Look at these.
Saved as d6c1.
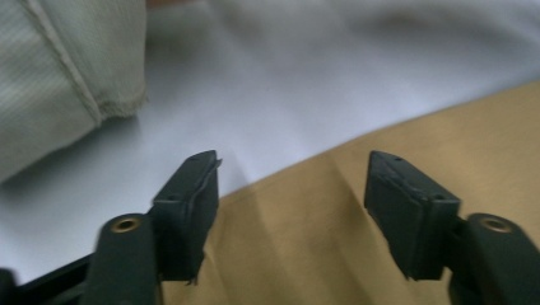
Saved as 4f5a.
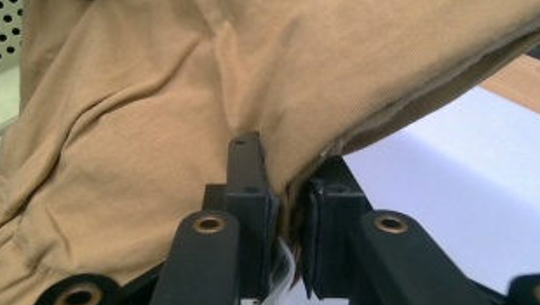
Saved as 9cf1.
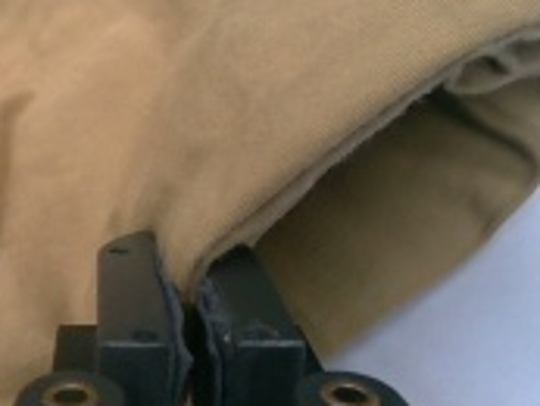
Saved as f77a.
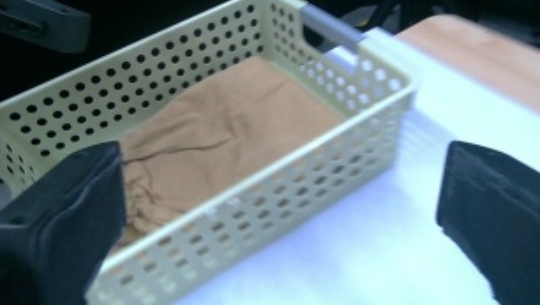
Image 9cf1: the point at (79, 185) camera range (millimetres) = 120
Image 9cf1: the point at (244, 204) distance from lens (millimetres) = 92
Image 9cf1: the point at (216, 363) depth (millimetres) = 74
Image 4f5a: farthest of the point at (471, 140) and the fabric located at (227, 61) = point at (471, 140)
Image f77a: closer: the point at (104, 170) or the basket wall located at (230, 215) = point at (104, 170)
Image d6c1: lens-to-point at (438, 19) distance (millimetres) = 154
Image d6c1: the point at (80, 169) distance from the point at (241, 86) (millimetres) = 81
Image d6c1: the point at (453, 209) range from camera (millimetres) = 66
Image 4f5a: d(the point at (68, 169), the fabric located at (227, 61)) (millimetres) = 67
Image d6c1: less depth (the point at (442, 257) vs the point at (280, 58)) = point at (442, 257)
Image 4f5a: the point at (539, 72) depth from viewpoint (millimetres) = 385
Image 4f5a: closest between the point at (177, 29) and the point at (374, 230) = point at (374, 230)
